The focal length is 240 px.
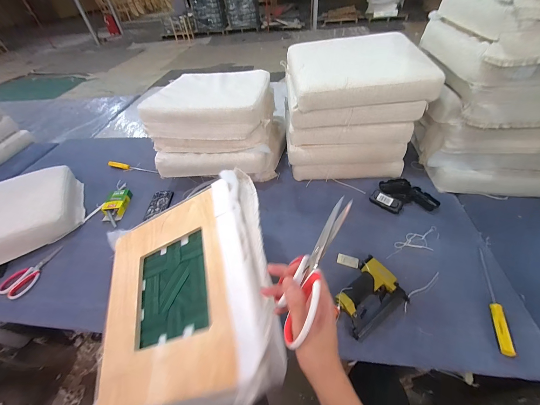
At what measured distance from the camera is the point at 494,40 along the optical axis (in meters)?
0.607

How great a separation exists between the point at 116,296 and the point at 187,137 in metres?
0.588

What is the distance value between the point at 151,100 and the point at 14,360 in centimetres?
163.4

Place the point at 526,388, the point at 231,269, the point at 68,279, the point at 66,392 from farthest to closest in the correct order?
the point at 66,392 → the point at 526,388 → the point at 68,279 → the point at 231,269

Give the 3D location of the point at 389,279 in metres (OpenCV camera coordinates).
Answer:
(0.329, 0.210, 0.649)

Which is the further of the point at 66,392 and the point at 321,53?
the point at 66,392

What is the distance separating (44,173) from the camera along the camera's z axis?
1030 mm

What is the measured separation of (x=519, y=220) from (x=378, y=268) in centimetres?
54.2

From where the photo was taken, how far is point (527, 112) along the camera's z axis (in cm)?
68.0

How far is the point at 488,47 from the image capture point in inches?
24.11

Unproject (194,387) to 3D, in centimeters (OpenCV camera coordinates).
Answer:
(-14.1, 34.7, 44.4)

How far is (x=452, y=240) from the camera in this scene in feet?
2.499

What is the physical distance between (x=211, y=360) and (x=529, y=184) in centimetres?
115.8

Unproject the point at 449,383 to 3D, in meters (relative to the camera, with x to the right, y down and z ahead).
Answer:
(0.824, 0.829, 1.085)

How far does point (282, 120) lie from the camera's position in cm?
123.2

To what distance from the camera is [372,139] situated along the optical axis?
86.9 cm

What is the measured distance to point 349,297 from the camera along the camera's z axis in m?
0.622

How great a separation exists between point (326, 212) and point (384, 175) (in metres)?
0.309

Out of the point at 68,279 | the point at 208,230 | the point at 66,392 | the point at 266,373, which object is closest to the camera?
the point at 266,373

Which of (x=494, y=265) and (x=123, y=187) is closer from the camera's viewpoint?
(x=494, y=265)

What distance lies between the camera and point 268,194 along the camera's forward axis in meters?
0.932

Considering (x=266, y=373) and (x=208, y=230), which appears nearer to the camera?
(x=266, y=373)

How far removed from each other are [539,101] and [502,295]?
1.787 ft
